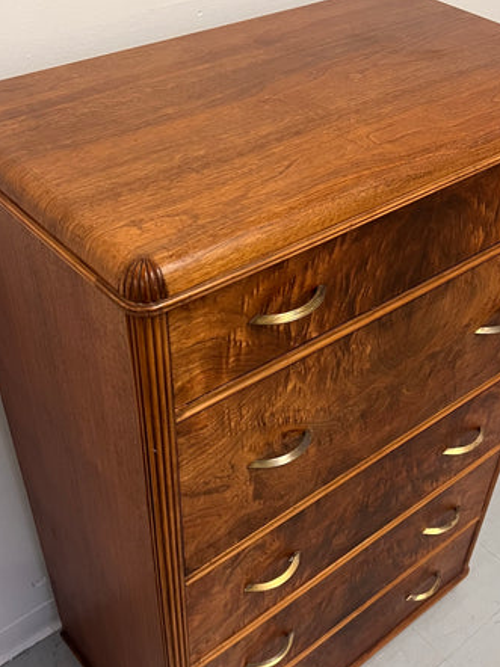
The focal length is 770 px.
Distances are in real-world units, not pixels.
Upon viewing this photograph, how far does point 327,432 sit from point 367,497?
204mm

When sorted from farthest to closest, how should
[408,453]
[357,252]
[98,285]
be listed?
[408,453]
[357,252]
[98,285]

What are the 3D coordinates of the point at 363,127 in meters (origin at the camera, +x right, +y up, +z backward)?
(0.11, 0.20, -0.76)

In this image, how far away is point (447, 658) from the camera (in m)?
1.41

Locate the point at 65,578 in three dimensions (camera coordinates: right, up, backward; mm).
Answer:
(-294, -392, -1214)

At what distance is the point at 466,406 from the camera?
1.08 m

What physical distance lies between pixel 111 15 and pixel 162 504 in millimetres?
575

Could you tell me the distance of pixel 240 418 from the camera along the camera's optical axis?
0.73m

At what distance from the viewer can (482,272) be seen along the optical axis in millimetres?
896

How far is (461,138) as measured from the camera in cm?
75

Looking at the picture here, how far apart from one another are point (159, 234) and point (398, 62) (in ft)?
1.45

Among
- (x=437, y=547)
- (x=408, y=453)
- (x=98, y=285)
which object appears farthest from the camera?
(x=437, y=547)

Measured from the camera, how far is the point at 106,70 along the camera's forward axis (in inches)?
33.9

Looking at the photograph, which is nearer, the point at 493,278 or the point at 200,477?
the point at 200,477

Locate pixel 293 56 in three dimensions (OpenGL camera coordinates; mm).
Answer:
(51, 318, -901)

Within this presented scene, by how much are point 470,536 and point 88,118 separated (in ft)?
3.49

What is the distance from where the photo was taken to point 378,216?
69cm

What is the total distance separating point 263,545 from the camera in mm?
887

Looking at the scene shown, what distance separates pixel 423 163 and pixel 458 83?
0.63ft

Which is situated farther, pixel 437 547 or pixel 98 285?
pixel 437 547

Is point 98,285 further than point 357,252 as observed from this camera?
No

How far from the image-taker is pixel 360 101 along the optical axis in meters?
0.80

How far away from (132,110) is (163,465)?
1.16 ft
